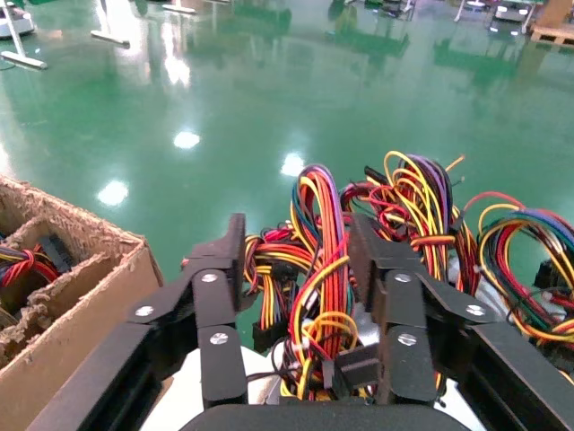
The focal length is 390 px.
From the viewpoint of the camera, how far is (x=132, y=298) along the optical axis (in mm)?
405

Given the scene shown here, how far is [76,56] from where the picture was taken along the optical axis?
3.310 meters

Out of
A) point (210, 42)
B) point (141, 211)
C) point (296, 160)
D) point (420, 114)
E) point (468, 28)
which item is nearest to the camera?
point (141, 211)

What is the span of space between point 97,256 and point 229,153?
1.993m

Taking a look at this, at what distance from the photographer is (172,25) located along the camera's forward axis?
4193mm

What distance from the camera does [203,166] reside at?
87.06 inches

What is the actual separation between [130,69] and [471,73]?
3.211 m

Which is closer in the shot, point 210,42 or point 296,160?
point 296,160

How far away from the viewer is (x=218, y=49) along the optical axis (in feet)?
12.242

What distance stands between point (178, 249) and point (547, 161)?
259.0 cm

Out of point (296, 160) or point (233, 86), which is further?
point (233, 86)

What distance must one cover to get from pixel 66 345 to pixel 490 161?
2921 mm

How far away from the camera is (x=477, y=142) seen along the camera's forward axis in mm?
2897

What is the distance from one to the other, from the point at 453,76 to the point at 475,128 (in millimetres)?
1028

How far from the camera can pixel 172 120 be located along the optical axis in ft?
8.504

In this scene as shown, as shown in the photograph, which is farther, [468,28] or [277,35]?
[468,28]

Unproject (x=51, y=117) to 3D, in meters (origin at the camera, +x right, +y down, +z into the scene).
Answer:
(-1.523, -0.635, 2.469)

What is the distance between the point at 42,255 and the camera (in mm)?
430

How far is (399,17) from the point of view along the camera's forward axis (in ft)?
17.650

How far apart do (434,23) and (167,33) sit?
3.476 metres

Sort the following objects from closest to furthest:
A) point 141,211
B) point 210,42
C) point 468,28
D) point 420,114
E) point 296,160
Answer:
1. point 141,211
2. point 296,160
3. point 420,114
4. point 210,42
5. point 468,28

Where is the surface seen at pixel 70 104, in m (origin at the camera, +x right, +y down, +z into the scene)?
(-1.485, -0.759, 2.624)

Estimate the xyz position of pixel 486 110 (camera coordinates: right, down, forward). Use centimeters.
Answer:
(165.4, -86.9, 330.2)
